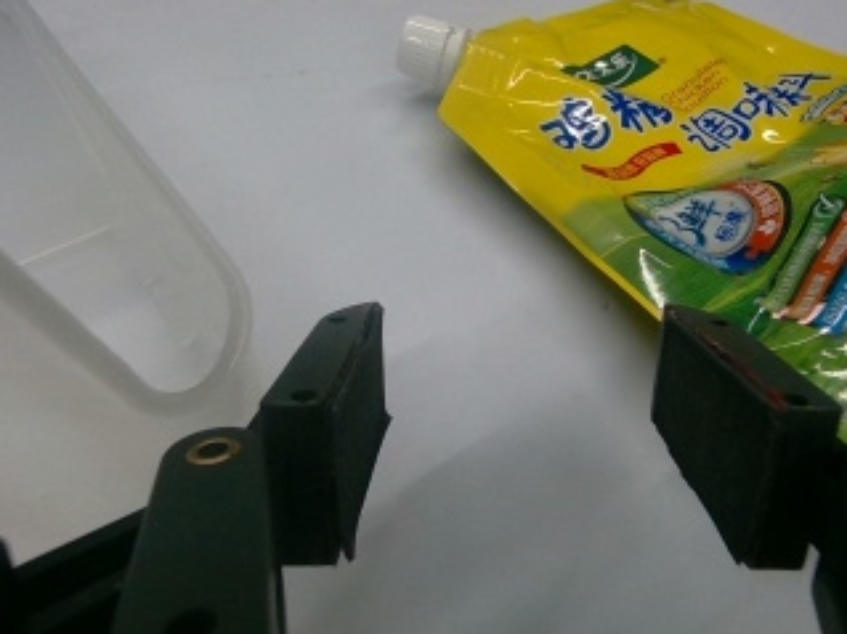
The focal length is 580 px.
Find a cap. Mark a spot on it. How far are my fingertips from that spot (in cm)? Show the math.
Where the fingertips would meet: pixel (517, 348), depth ≈ 11.2 cm
Cap: pixel (431, 43), depth ≈ 18.8 cm
Forward = object depth - fingertip depth = 18.8 - 11.2 = 7.6 cm
Right of the fingertips ≈ -2.1 cm
Down from the fingertips ≈ -9.6 cm
Straight-line distance = sqrt(forward^2 + right^2 + down^2) = sqrt(7.6^2 + (-2.1)^2 + (-9.6)^2) = 12.4 cm
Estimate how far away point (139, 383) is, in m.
0.14
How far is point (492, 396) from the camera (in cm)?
12.8
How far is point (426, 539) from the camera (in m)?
0.11
